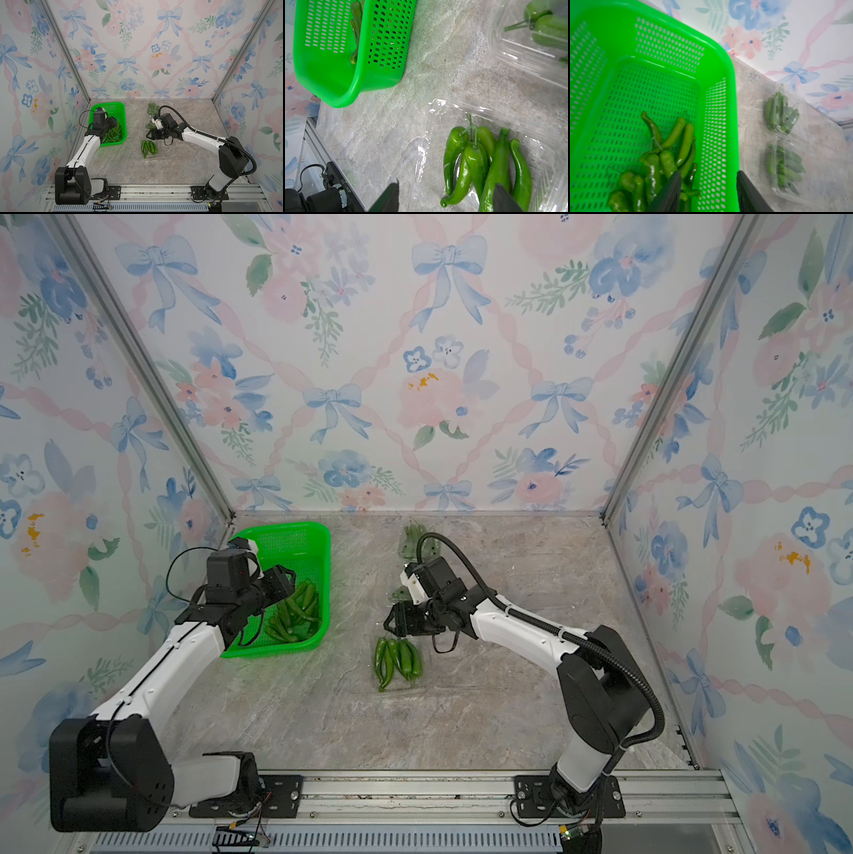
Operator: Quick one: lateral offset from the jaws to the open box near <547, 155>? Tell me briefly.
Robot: 10.1 centimetres to the right, more or less.
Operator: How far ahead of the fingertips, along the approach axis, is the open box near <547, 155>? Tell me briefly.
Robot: 6.3 centimetres along the approach axis.
